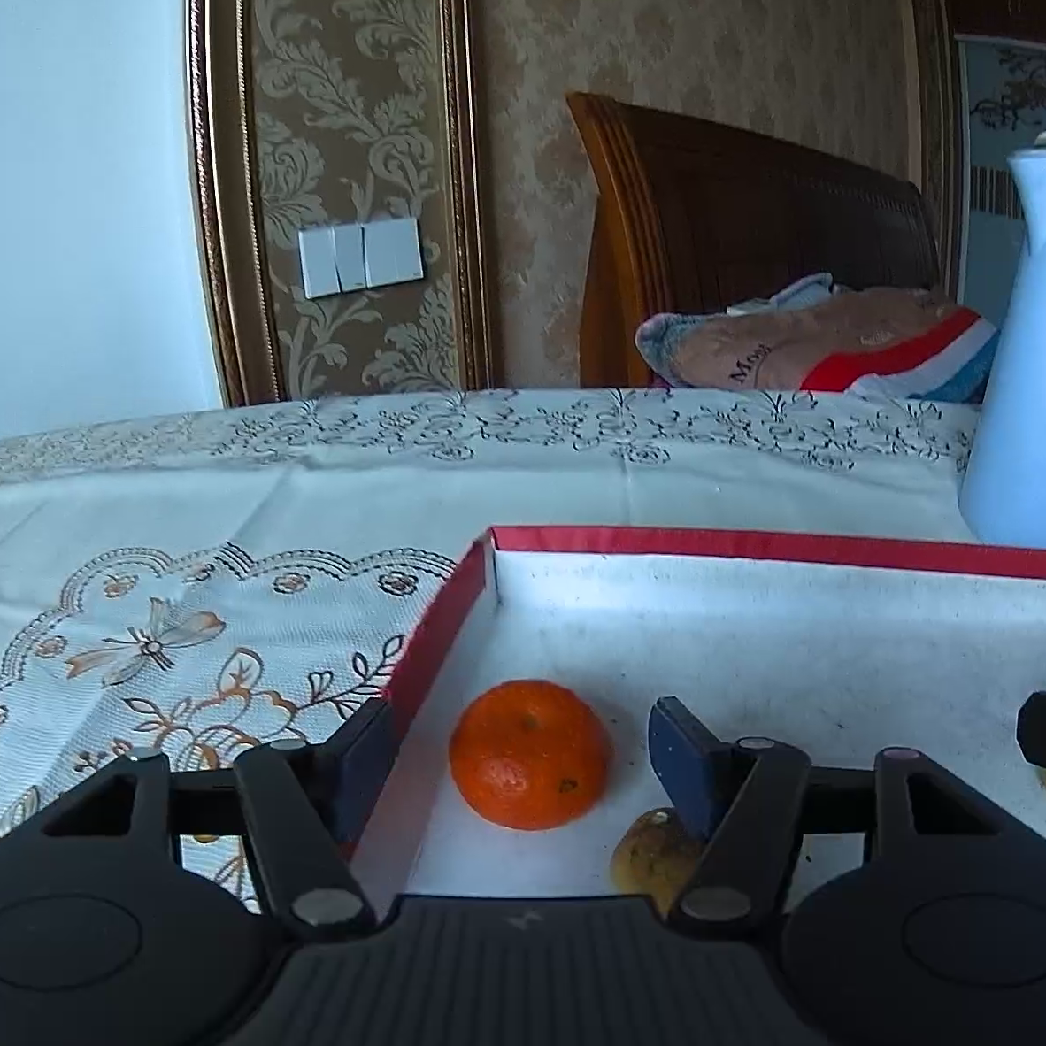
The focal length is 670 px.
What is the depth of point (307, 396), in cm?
84.4
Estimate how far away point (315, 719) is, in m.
0.22
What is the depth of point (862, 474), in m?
0.37
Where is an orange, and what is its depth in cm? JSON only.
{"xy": [532, 752], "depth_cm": 16.3}
